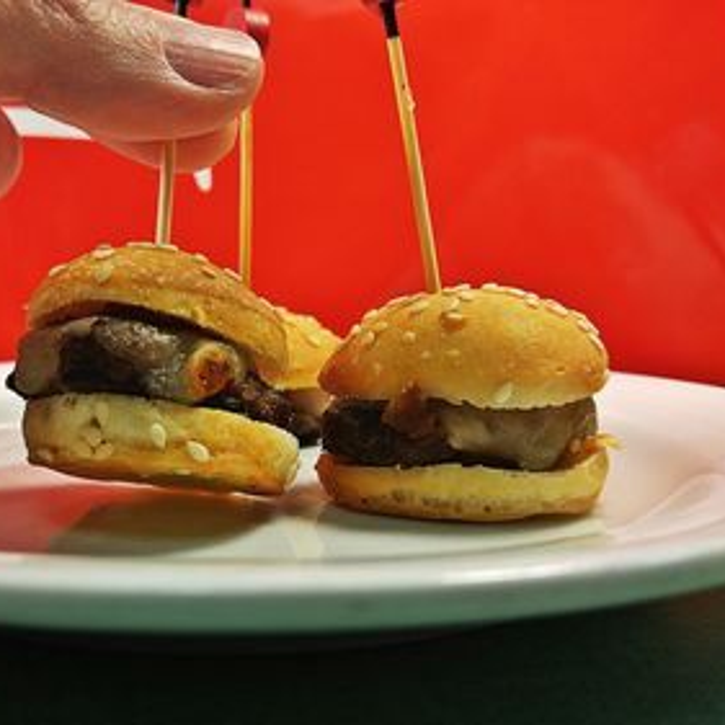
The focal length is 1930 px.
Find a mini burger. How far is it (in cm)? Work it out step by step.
Location: (156, 375)
Opposite edges: (29, 318), (297, 442)
Span in the image = sqrt((297 - 29)**2 + (442 - 318)**2) = 295 px
Physical span ~ 4.9 cm
Depth = focal length * physical span / span in the image = 1930 * 4.9 / 295 = 32.1 cm
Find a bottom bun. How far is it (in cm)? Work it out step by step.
Location: (465, 488)
Opposite edges: (326, 488), (602, 491)
Span in the image = sqrt((602 - 326)**2 + (491 - 488)**2) = 276 px
Physical span ~ 4.6 cm
Depth = focal length * physical span / span in the image = 1930 * 4.6 / 276 = 32.2 cm
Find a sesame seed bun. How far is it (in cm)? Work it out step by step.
Location: (470, 352)
Opposite edges: (331, 357), (605, 349)
Span in the image = sqrt((605 - 331)**2 + (357 - 349)**2) = 274 px
Physical span ~ 4.7 cm
Depth = focal length * physical span / span in the image = 1930 * 4.7 / 274 = 33.1 cm
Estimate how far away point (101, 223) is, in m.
0.526
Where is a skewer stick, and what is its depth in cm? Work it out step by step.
Location: (246, 197)
Opposite edges: (246, 109), (246, 285)
Span in the image = 285 - 109 = 176 px
Physical span ~ 3.6 cm
Depth = focal length * physical span / span in the image = 1930 * 3.6 / 176 = 39.5 cm
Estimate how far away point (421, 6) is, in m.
0.514
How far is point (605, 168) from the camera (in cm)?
52.1
